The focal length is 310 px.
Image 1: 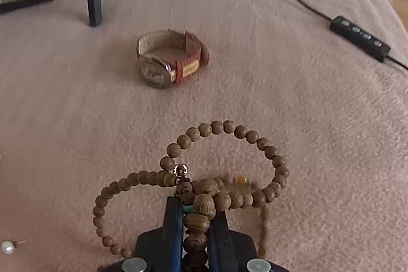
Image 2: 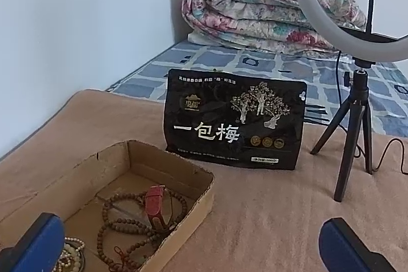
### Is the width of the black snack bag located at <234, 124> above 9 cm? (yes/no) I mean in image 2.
yes

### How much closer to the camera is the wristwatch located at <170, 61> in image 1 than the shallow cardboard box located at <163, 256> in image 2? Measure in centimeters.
6.4 cm

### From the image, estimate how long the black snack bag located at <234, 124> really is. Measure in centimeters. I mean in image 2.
approx. 23.7 cm

